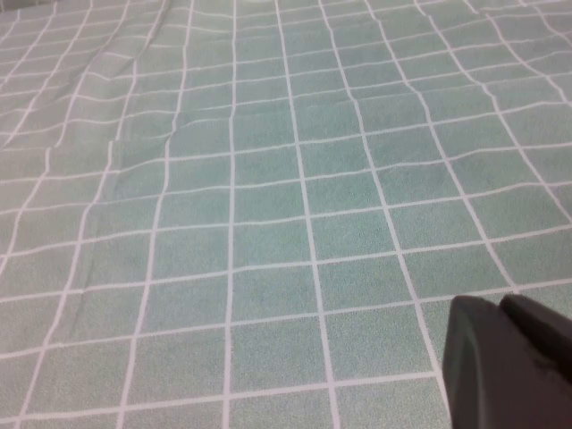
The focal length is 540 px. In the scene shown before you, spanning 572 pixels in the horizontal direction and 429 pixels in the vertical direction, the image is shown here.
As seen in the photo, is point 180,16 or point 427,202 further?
point 180,16

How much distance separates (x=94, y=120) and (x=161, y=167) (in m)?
0.100

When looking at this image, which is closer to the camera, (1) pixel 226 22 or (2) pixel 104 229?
(2) pixel 104 229

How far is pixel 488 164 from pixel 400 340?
14.4 cm

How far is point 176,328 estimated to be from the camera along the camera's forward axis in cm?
27.5

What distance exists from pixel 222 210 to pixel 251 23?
0.289m

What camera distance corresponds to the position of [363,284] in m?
0.281

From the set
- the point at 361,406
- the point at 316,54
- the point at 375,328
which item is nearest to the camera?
the point at 361,406

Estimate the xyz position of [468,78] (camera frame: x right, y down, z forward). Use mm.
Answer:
(143, -110, 416)

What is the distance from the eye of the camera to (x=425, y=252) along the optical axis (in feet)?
0.957

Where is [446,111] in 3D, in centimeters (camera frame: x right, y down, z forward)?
(11.7, -7.9, 38.6)

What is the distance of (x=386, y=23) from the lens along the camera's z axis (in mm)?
511

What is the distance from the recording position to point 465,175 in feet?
1.092

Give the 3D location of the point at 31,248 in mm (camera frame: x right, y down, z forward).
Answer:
(-154, 17, 334)

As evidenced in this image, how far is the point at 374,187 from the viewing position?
1.102 ft

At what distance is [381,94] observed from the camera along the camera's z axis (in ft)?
1.366

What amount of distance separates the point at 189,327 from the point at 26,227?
148 millimetres

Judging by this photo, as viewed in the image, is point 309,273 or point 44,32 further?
point 44,32

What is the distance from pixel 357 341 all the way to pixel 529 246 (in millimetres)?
108

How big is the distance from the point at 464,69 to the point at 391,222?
185mm

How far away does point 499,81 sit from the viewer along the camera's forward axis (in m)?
0.405

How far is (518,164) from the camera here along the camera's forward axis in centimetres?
33.4

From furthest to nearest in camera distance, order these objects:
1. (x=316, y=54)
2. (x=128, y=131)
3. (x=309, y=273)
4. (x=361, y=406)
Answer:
(x=316, y=54), (x=128, y=131), (x=309, y=273), (x=361, y=406)
